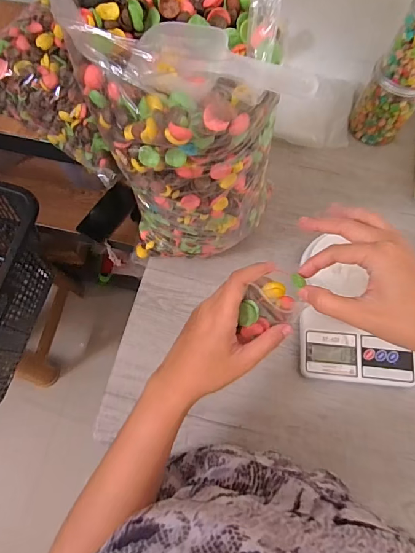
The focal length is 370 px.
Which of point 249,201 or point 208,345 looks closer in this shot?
point 208,345

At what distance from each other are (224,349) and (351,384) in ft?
0.921

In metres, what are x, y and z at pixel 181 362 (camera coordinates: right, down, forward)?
(-0.023, 0.072, 0.328)

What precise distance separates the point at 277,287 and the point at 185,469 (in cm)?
21.6

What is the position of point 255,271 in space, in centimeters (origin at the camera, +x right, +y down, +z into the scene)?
(4.1, -0.6, 32.6)

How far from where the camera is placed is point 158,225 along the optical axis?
469mm

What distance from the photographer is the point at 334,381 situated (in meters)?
0.523

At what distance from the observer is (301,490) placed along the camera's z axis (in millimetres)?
307

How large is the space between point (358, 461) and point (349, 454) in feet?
0.041

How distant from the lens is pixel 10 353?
0.770 m

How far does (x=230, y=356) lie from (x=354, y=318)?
4.11 inches

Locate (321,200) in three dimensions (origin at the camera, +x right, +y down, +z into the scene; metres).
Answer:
(0.191, -0.131, 0.632)

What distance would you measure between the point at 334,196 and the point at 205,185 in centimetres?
36.0

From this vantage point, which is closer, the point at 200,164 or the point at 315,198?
the point at 200,164

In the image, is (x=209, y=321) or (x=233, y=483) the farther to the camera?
(x=233, y=483)

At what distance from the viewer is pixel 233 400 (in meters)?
0.516

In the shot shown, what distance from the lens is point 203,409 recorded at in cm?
51.2

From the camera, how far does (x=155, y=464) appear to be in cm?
32.9

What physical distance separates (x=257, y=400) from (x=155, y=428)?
22.1cm

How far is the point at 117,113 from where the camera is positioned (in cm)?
28.3

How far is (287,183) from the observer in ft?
2.078

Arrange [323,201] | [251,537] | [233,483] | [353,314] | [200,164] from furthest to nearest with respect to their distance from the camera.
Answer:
[323,201] > [233,483] > [200,164] > [353,314] > [251,537]

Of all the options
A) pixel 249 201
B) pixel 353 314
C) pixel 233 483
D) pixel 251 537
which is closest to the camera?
pixel 251 537
